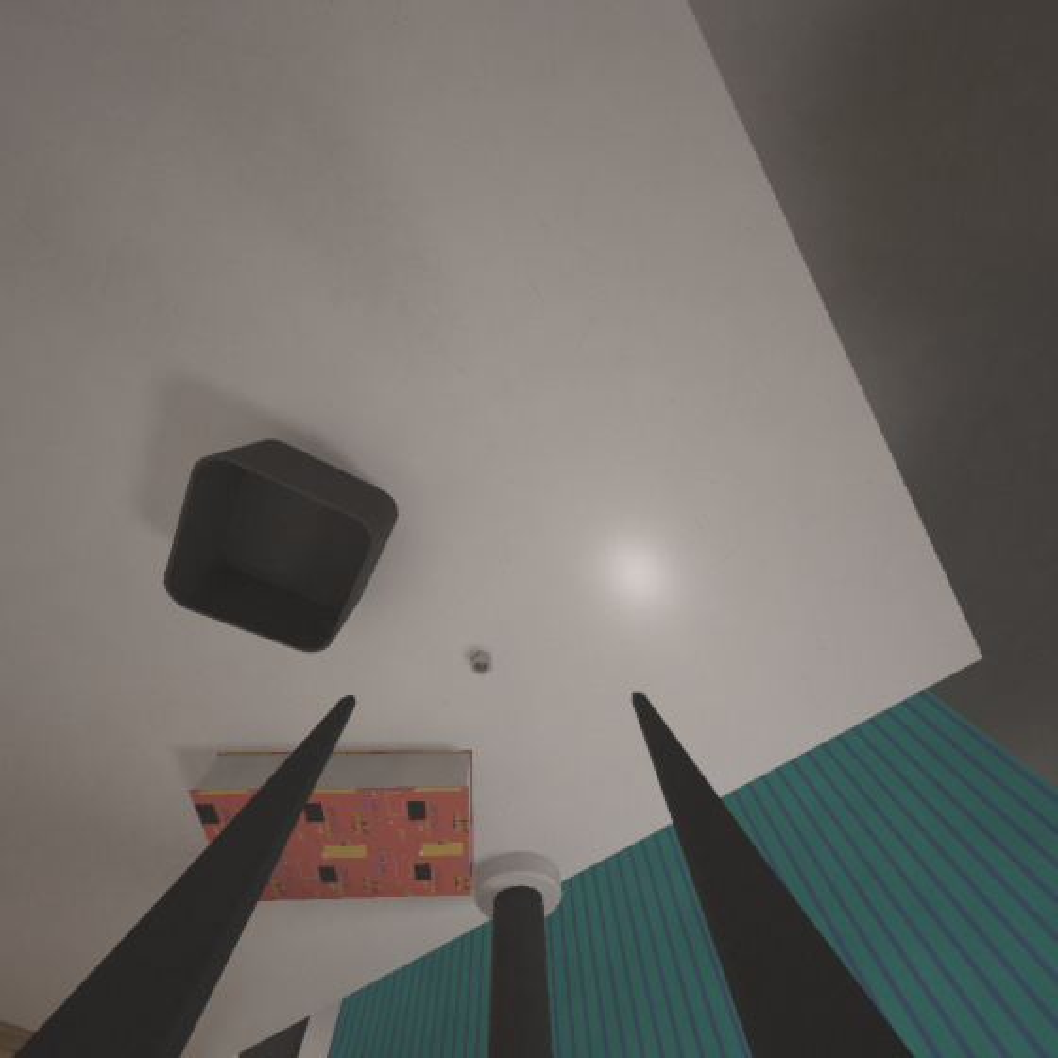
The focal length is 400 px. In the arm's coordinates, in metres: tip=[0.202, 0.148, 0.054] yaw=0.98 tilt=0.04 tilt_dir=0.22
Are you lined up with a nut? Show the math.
Nut: at (480, 665)
Going straight down, the gripper lands at: (502, 537)
Offset right in the picture: about -0.019 m
Offset up in the picture: about -0.110 m
Picture right, in the arm's axes = (cos(yaw), sin(yaw)) = (cos(0.98), sin(0.98)) = (0.557, 0.830)
Picture up, in the arm's axes = (-sin(yaw), cos(yaw)) = (-0.830, 0.557)
Move = offset right * picture right + offset up * picture up = -0.019 * (0.557, 0.830) + (-0.110) * (-0.830, 0.557) = (0.081, -0.077) m
Target = tip + move = (0.202, 0.148) + (0.081, -0.077) = (0.283, 0.071) m
Length of the move = sqrt(0.081^2 + (-0.077)^2) = 0.112 m
Lined up (within 0.02 m)? 0.112 >= 0.02, so no
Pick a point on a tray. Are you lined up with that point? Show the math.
Tray: at (276, 543)
Going straight down, the gripper lands at: (502, 537)
Offset right in the picture: about -0.153 m
Offset up in the picture: about -0.002 m
Picture right, in the arm's axes = (cos(yaw), sin(yaw)) = (cos(0.98), sin(0.98)) = (0.557, 0.830)
Picture up, in the arm's axes = (-sin(yaw), cos(yaw)) = (-0.830, 0.557)
Move = offset right * picture right + offset up * picture up = -0.153 * (0.557, 0.830) + (-0.002) * (-0.830, 0.557) = (-0.084, -0.128) m
Target = tip + move = (0.202, 0.148) + (-0.084, -0.128) = (0.118, 0.020) m
Length of the move = sqrt((-0.084)^2 + (-0.128)^2) = 0.153 m
Lined up (within 0.02 m)? 0.153 >= 0.02, so no
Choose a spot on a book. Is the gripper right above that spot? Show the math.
Book: at (359, 822)
Going straight down, the gripper lands at: (502, 537)
Offset right in the picture: about -0.122 m
Offset up in the picture: about -0.243 m
Picture right, in the arm's axes = (cos(yaw), sin(yaw)) = (cos(0.98), sin(0.98)) = (0.557, 0.830)
Picture up, in the arm's axes = (-sin(yaw), cos(yaw)) = (-0.830, 0.557)
Move = offset right * picture right + offset up * picture up = -0.122 * (0.557, 0.830) + (-0.243) * (-0.830, 0.557) = (0.134, -0.237) m
Target = tip + move = (0.202, 0.148) + (0.134, -0.237) = (0.336, -0.089) m
Length of the move = sqrt(0.134^2 + (-0.237)^2) = 0.272 m
Lined up (within 0.02 m)? 0.272 >= 0.02, so no
